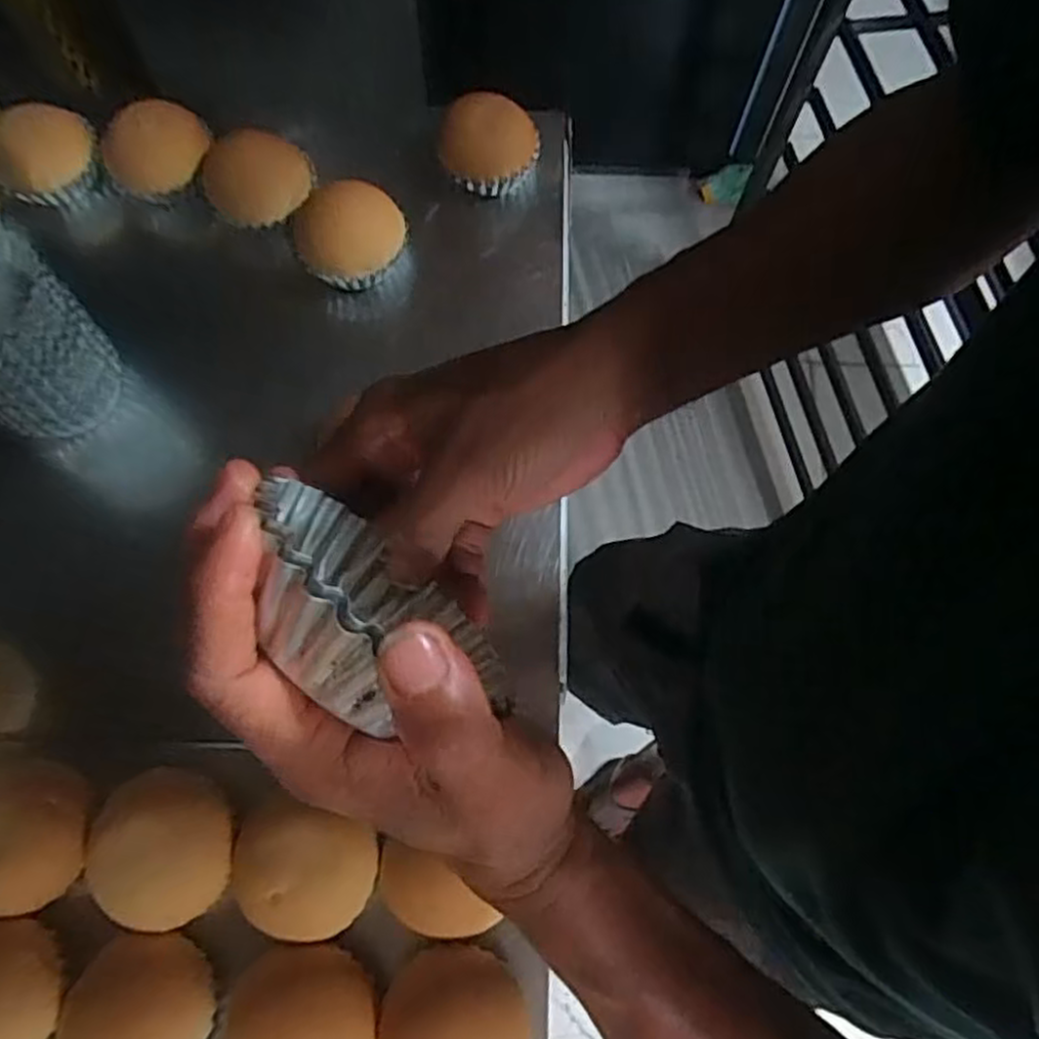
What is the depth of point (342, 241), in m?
0.610
